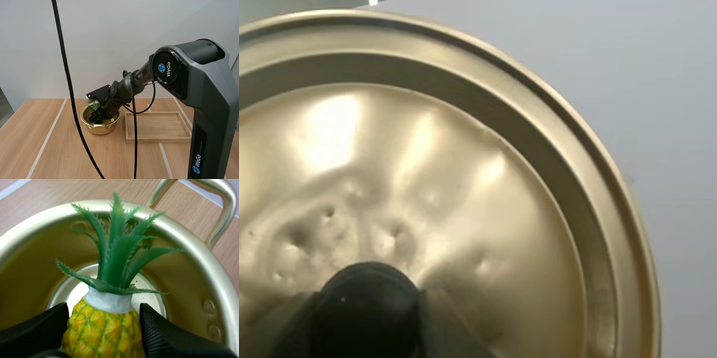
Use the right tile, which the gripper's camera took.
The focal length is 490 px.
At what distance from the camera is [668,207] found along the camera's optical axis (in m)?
0.43

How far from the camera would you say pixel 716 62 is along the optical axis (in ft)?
1.44

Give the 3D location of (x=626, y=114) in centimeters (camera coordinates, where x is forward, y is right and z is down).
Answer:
(42.4, 12.2, -5.4)

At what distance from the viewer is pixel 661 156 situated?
427 millimetres

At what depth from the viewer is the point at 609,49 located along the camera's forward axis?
0.42 metres

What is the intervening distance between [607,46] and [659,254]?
0.18m

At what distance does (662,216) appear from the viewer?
426 mm

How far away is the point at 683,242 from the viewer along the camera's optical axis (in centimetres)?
42.9

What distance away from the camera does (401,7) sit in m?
0.40

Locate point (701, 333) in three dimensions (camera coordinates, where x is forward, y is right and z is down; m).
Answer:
(0.430, 0.187, 0.130)

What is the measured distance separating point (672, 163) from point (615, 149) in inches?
2.03

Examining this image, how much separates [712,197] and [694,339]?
0.12m

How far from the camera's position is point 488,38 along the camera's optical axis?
15.96 inches

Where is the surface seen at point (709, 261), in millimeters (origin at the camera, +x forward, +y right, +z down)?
(432, 194, 70)

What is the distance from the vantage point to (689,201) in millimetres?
430

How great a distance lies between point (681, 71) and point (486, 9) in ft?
0.56
